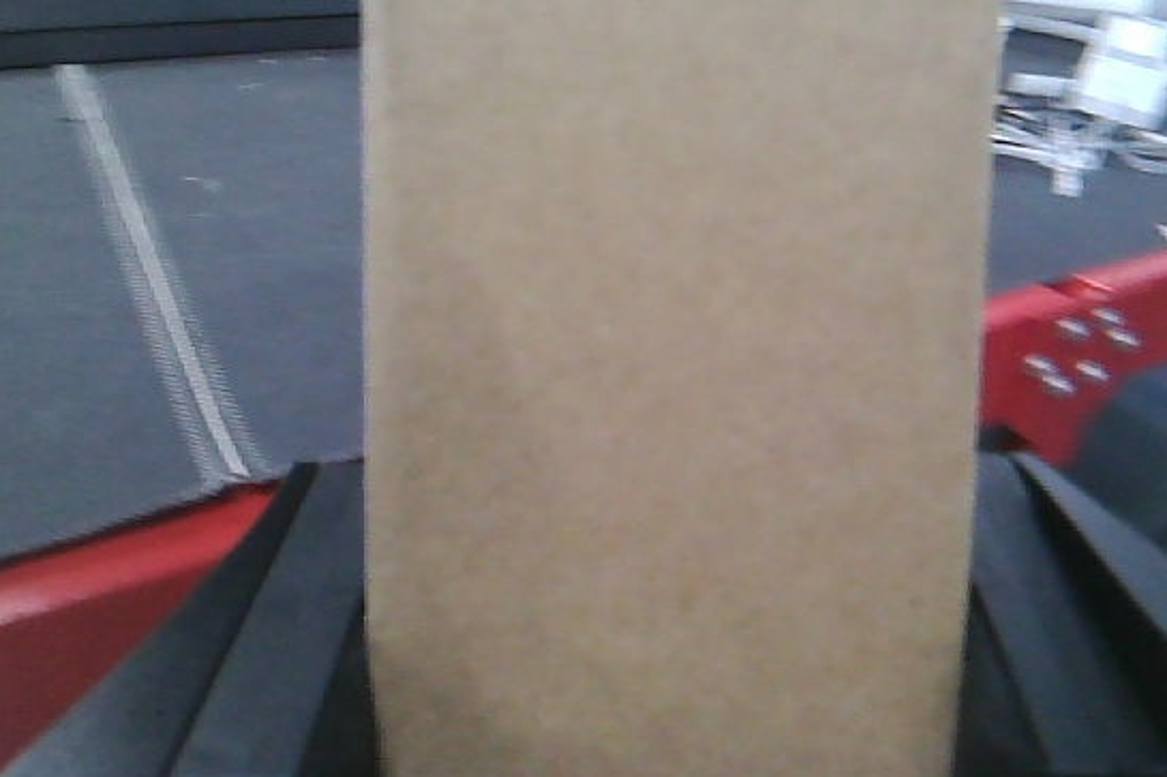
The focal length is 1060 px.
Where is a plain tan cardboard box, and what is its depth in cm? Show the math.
Position in the image: (679, 7)
Edge pixels: (369, 273), (979, 273)
Size in the image = 979 - 369 = 610 px
Physical size ≈ 5.0 cm
Depth = focal length × physical size / size in the image = 1060 × 5.0 / 610 = 8.7 cm
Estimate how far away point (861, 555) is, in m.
0.09
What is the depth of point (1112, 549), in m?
0.09
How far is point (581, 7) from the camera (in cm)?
8.3
